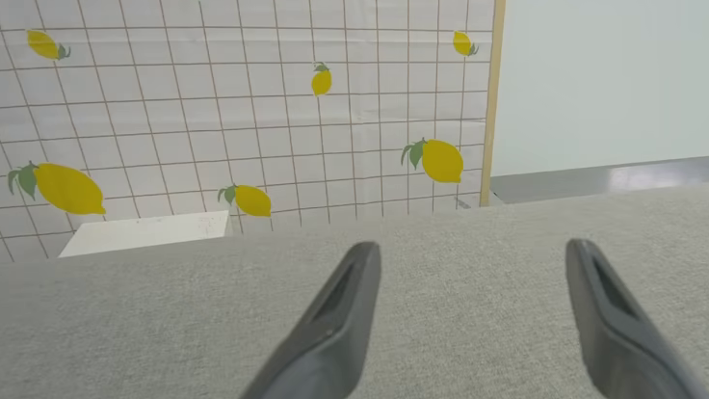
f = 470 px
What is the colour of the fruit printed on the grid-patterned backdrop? Yellow
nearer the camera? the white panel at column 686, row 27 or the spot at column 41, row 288 spot at column 41, row 288
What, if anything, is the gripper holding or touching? The gripper is not holding anything between its fingers.
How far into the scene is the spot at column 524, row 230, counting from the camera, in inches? 12.1
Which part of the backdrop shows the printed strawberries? None; the printed fruits are lemons.
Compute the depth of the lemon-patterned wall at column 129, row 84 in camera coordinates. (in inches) 29.3
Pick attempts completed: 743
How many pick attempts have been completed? 743 pick attempts
